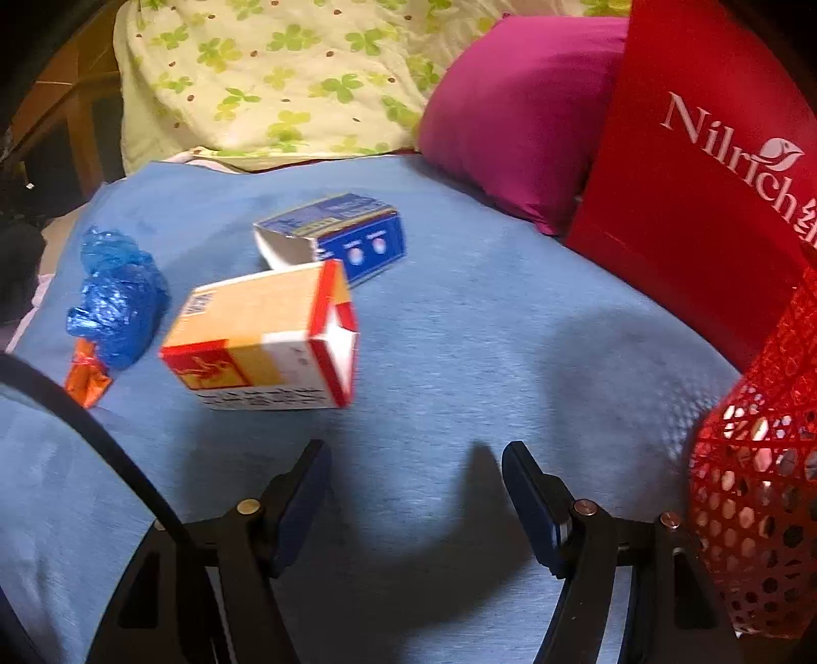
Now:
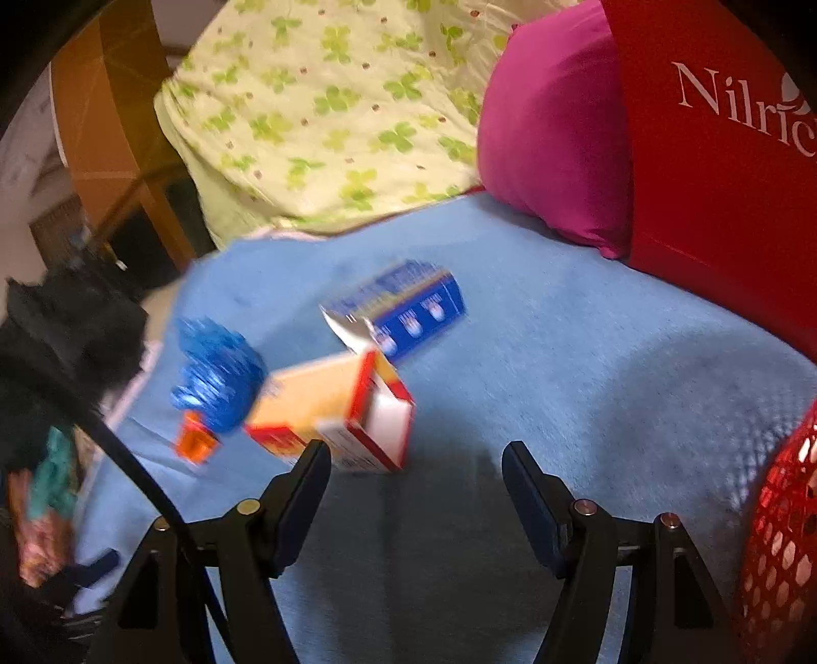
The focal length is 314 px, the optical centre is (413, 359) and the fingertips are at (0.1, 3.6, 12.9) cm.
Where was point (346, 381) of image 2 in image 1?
[303, 291]
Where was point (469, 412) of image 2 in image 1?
[417, 348]
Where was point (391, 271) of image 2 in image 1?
[332, 200]
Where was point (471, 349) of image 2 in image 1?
[413, 288]
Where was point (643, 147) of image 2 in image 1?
[610, 148]
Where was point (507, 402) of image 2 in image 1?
[457, 342]
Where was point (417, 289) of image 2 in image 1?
[363, 218]
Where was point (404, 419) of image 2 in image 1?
[350, 348]
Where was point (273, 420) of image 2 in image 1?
[202, 338]
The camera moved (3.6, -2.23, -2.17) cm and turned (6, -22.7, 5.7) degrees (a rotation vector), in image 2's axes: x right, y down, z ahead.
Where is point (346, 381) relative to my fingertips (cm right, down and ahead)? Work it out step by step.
Match in image 1: (303, 291)
Lens distortion: small
Without the rotation = (303, 291) rotated by (-6, 22.7, -5.7) degrees = (428, 332)
Shift in x = 428 - 346 = 82 px
Pixels from centre = 428 - 413 = 15 px
Depth = (focal length · move right - pixels from centre · move ahead) / shift = (314 · 3.6 - 15 · (-2.17)) / 82 = (1130.4 - (-32.55)) / 82 = 1162.95 / 82 = 14.2 cm
Right of the camera = (x - centre x) · depth / focal length = (346 - 413) · 14.2 / 314 = -3.0 cm
Down from the camera = (y - centre y) · depth / focal length = (381 - 359) · 14.2 / 314 = 1.0 cm
From the fingertips = (right, down, depth) - fingertips = (-3.0, 1.0, 14.2) - (0.1, 3.6, 12.9) = (-3.1, -2.6, 1.3) cm
If I closed now, would that point be between the fingertips? no
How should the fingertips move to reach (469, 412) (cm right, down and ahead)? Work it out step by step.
Match in image 1: (417, 348)
Lens distortion: small
Without the rotation = (417, 348) rotated by (-6, 22.7, -5.7) degrees = (550, 375)
Shift in x = 550 - 469 = 81 px
Pixels from centre = 550 - 413 = 137 px
Depth = (focal length · move right - pixels from centre · move ahead) / shift = (314 · 3.6 - 137 · (-2.17)) / 81 = (1130.4 - (-297.29)) / 81 = 1427.69 / 81 = 17.6 cm
Right of the camera = (x - centre x) · depth / focal length = (469 - 413) · 17.6 / 314 = 3.1 cm
Down from the camera = (y - centre y) · depth / focal length = (412 - 359) · 17.6 / 314 = 3.0 cm
From the fingertips = (right, down, depth) - fingertips = (3.1, 3.0, 17.6) - (0.1, 3.6, 12.9) = (3.0, -0.6, 4.7) cm
If I closed now, would that point be between the fingertips? no
